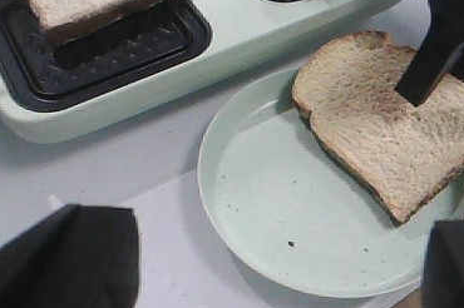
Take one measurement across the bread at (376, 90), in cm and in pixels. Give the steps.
Real span ≈ 13.6 cm
Endpoints: (330, 42), (456, 173)
Apparent span = sqrt((456 - 330)^2 + (173 - 42)^2) = 182 px
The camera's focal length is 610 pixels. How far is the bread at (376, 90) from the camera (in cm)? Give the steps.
Distance from the camera = focal length * real span / apparent span = 610 * 13.6 / 182 = 45.6 cm
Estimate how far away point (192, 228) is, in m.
0.405
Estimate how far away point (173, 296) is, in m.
0.377
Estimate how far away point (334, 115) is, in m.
0.443
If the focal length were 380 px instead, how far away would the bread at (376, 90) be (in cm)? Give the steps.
Distance from the camera = focal length * real span / apparent span = 380 * 13.6 / 182 = 28.4 cm
